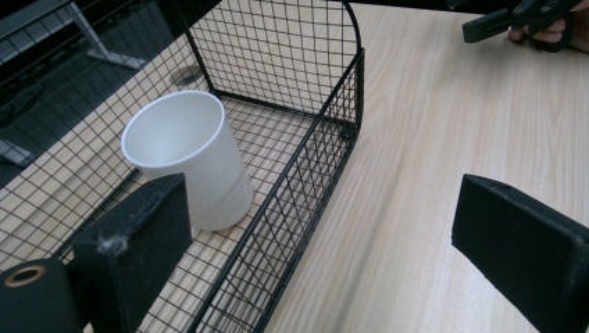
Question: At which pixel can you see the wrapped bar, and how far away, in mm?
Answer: I don't see the wrapped bar anywhere in the frame.

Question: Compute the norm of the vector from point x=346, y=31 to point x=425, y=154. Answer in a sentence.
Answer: The segment joining point x=346, y=31 and point x=425, y=154 has a length of 257 millimetres.

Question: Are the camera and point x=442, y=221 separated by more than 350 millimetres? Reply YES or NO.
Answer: NO

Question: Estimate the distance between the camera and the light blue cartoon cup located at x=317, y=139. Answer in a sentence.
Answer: There isn't a light blue cartoon cup in this view.

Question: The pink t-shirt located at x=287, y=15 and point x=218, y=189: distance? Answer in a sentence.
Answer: I don't see the pink t-shirt anywhere in the frame.

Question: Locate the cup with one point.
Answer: x=191, y=157

